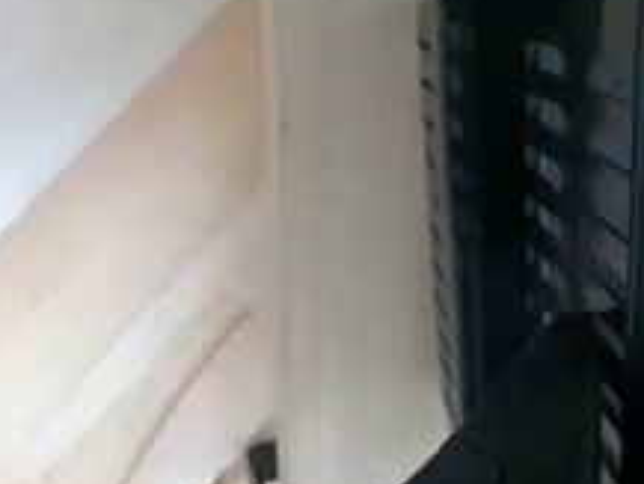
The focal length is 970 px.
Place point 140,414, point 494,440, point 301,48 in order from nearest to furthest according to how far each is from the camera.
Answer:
point 494,440, point 301,48, point 140,414

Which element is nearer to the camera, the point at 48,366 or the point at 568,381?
the point at 568,381

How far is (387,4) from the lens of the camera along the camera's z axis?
0.612 feet

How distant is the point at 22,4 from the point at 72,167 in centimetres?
3.5

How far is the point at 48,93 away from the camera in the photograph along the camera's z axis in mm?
214

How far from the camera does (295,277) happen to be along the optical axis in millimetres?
198

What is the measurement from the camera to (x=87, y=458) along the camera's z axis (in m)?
0.24

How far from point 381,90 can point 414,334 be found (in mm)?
52

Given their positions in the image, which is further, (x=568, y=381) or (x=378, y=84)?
(x=378, y=84)

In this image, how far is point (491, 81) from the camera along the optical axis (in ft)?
0.46

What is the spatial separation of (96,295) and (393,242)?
7.2cm

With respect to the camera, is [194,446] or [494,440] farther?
[194,446]

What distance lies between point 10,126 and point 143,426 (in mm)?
77

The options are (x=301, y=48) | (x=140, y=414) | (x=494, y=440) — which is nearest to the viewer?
(x=494, y=440)

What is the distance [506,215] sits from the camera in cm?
14.2

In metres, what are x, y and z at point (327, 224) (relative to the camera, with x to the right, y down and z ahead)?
(0.002, -0.004, 0.196)

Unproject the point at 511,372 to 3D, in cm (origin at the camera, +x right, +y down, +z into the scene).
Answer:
(1.7, 1.2, 8.6)

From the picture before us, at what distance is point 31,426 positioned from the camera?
0.772 feet

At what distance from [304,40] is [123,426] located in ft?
0.35

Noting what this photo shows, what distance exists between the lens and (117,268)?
22.9cm

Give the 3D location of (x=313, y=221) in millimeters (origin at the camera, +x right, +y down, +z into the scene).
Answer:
(-1, -4, 196)

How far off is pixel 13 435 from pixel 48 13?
0.310ft

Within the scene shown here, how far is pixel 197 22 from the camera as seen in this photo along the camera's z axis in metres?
0.22
